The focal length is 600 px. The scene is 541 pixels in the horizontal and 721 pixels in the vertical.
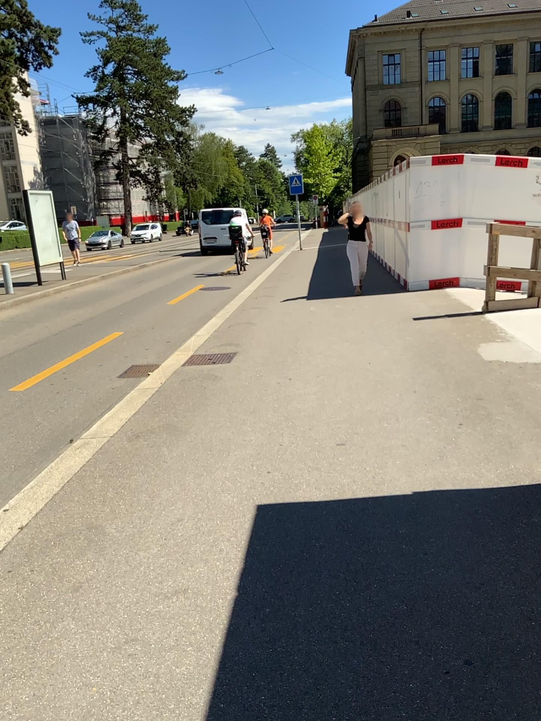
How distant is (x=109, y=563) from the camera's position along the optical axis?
264 cm

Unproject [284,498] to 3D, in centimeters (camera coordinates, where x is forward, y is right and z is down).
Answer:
(310, 7, 72)

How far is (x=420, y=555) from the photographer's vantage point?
8.25 ft

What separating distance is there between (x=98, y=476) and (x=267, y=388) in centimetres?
178

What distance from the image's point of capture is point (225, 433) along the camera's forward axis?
4.07m

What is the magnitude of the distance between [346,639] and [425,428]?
2.02m

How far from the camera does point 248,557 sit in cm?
259

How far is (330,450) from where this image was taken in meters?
3.66

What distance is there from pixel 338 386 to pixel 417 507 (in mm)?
2087

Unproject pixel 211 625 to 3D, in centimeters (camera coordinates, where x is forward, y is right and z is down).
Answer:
(218, -22, 97)

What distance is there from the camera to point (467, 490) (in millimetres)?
3014

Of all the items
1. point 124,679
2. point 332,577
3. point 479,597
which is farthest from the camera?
point 332,577

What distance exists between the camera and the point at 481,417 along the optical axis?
3.95 metres

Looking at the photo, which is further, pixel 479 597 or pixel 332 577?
pixel 332 577

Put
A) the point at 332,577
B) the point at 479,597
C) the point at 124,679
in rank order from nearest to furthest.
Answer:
the point at 124,679
the point at 479,597
the point at 332,577

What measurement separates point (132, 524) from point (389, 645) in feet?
4.74

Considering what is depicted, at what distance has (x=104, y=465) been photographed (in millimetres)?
3701

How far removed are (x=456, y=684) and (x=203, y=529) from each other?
1.37 meters

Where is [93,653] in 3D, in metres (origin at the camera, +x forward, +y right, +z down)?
(2.09, -0.62, 1.03)

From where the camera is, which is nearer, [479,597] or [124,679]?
[124,679]

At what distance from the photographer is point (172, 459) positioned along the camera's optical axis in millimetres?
3725

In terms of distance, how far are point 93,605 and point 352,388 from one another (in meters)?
2.89
